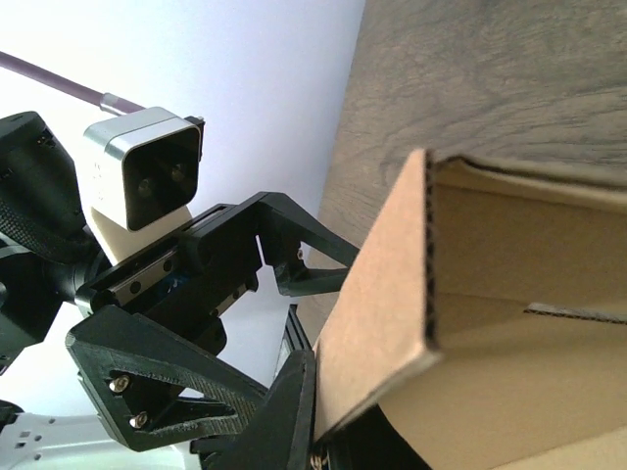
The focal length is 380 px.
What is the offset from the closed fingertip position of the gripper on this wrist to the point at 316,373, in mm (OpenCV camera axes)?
(0, -4, -13)

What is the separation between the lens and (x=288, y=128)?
669 millimetres

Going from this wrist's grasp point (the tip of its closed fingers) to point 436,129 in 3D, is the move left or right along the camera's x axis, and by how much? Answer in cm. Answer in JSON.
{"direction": "right", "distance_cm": 10.9}

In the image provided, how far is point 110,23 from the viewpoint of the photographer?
573mm

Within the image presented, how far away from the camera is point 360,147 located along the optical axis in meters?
0.51

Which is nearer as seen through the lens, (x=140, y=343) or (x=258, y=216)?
(x=140, y=343)

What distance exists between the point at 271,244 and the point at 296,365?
0.512 ft

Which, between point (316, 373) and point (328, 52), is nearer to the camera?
point (316, 373)

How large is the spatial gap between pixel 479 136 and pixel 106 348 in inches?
10.63

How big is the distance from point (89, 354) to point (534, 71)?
28.6 centimetres

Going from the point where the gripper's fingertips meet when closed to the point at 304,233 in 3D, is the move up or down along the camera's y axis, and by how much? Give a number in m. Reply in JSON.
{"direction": "up", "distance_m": 0.035}

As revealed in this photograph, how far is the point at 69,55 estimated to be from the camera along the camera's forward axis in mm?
571

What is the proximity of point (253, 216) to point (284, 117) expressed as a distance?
47.6cm

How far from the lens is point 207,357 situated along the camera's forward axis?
139 mm

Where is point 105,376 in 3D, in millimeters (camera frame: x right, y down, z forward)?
(-80, 55, 147)

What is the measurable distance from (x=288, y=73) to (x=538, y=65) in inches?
18.86

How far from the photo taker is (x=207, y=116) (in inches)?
24.99

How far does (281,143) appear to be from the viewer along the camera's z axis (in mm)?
673

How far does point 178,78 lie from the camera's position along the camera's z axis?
61.2 centimetres

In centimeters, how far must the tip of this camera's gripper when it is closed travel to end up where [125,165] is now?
11.0

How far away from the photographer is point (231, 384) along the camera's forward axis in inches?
5.25

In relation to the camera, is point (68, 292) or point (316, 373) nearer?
point (316, 373)

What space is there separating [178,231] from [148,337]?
0.250ft

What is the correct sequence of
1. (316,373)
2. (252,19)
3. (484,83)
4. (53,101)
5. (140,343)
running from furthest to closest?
(252,19)
(53,101)
(484,83)
(140,343)
(316,373)

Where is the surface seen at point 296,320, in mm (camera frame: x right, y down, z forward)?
(-27, 153, 681)

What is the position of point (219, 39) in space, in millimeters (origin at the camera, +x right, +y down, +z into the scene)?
(-148, -315, 612)

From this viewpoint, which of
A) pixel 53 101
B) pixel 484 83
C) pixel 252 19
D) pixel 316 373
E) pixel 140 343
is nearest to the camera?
pixel 316 373
